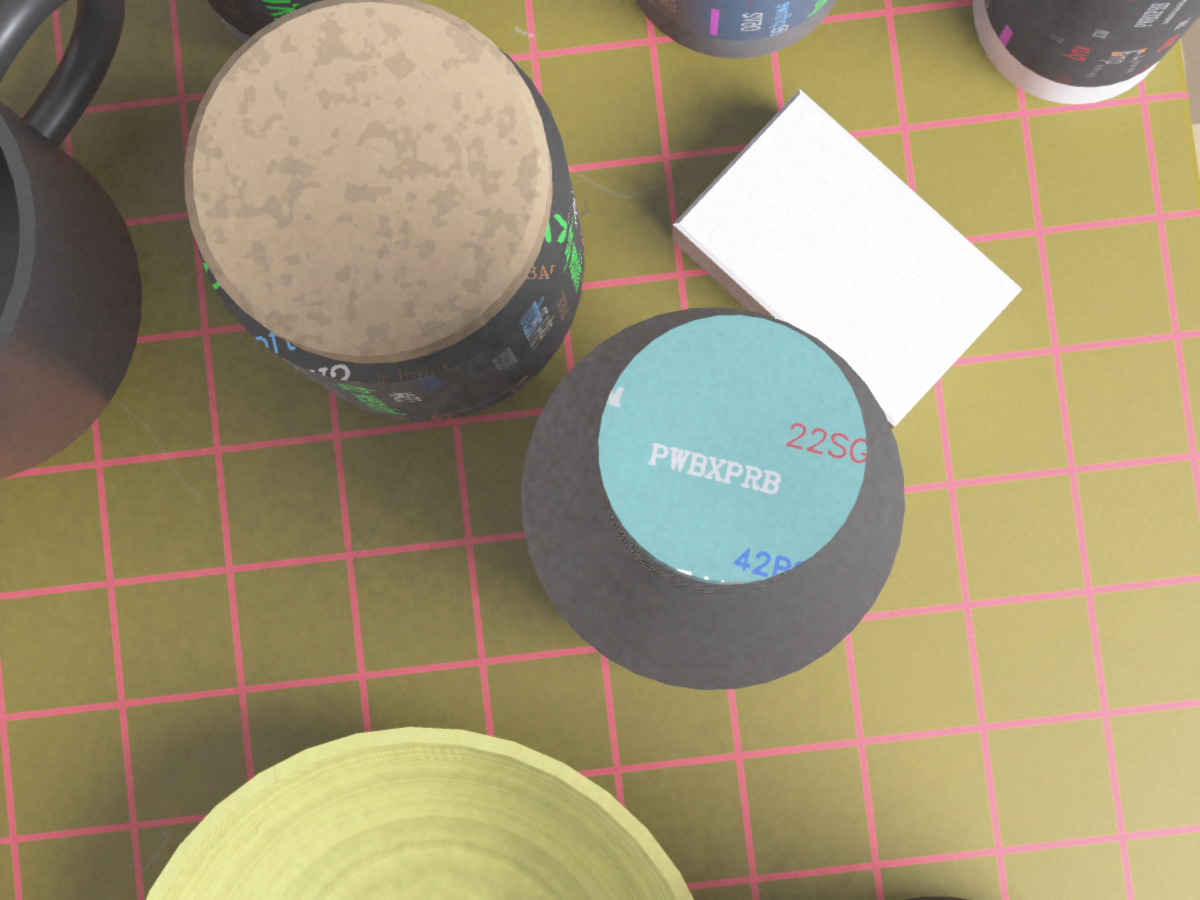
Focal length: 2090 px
Prompt: Going by depth from the camera, is the block @ (844,254) the nearer one relative to the bottle @ (713,498)? (yes/no)
Response: no

Prompt: farther from camera: pixel (1134,739) or the jar @ (387,207)?
Response: pixel (1134,739)

Prompt: What depth would a depth sensor at the camera report for pixel (770,590)?
Response: 28.8 cm

Prompt: Could you estimate how far pixel (317,225) is from the camera?
Response: 37.0 cm

Prompt: Give me the depth of pixel (321,567).
Response: 46.6 cm

Prompt: Give the 3D distance separating the jar @ (387,207) and pixel (321,567).
Response: 12.1 cm

Prompt: depth of pixel (1182,102)
Response: 46.9 cm

